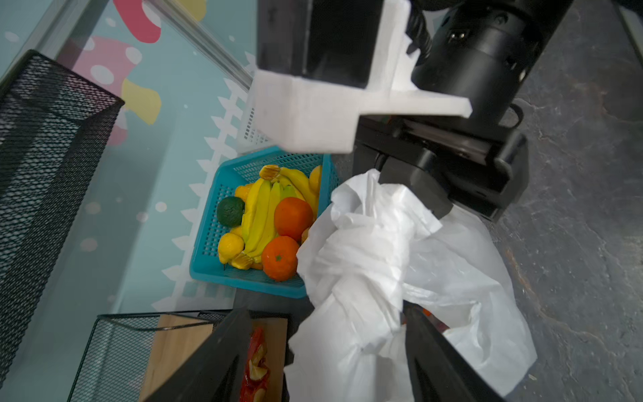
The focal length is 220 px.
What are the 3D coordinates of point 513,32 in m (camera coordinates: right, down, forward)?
(0.092, -0.074, 0.110)

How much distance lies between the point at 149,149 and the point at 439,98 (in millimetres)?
563

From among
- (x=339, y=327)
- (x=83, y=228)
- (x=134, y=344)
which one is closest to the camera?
(x=339, y=327)

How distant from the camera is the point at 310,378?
0.098m

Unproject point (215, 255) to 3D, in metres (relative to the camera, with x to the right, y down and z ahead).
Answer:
(-0.267, 0.139, 0.546)

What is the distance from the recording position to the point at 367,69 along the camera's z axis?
6.8 centimetres

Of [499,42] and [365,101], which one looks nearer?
[365,101]

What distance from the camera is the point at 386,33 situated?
0.066 meters

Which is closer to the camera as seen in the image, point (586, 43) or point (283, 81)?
point (283, 81)

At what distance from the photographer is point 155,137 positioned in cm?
48.1

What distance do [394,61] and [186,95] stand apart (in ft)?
2.019

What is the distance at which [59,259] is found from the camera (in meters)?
0.358

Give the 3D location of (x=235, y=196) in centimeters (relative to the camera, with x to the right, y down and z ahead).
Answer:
(-22.7, 0.5, 56.7)

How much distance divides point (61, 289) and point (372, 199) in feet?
1.728

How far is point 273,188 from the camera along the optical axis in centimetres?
47.3

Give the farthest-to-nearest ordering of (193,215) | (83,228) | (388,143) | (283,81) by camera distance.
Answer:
(193,215), (83,228), (388,143), (283,81)

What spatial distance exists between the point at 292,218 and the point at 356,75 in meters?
0.348

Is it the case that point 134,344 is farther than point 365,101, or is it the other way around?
point 134,344

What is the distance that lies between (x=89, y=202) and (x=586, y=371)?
71.6 centimetres

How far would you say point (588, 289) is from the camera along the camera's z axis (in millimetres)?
249

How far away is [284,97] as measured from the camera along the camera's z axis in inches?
2.44

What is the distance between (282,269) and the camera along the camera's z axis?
1.187ft

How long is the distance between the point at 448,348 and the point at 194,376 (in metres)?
0.072
